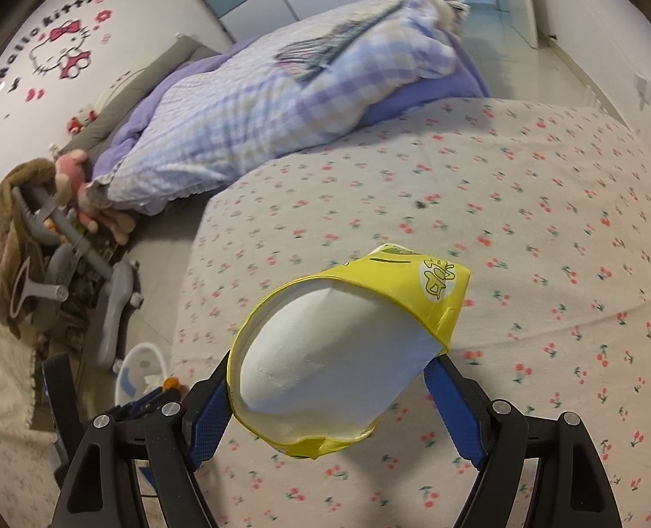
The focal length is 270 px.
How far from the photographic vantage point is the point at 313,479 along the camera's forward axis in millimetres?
170

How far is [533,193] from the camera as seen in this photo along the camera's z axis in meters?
0.212

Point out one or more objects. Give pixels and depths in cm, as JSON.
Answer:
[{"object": "yellow tissue pack", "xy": [347, 350], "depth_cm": 9.1}]

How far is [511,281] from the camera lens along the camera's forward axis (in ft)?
0.606

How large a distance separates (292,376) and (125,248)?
187.9cm

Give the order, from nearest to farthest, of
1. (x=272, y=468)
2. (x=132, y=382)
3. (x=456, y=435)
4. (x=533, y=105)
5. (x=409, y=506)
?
(x=456, y=435), (x=409, y=506), (x=272, y=468), (x=533, y=105), (x=132, y=382)

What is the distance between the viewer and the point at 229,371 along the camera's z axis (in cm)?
9.5

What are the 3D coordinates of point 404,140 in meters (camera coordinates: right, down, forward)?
(0.098, -0.158, 0.311)

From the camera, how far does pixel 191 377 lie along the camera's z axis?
28.1 cm

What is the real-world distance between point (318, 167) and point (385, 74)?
15.7 cm

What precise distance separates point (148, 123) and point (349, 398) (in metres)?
1.577

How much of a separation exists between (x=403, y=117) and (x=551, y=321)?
313 millimetres

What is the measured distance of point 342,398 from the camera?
0.099 meters

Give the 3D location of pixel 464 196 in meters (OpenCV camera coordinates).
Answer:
(0.138, -0.070, 0.242)

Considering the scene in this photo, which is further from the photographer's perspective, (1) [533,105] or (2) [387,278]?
(1) [533,105]

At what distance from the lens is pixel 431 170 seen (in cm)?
27.3

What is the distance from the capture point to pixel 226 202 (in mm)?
434

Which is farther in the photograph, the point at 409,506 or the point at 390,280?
the point at 409,506
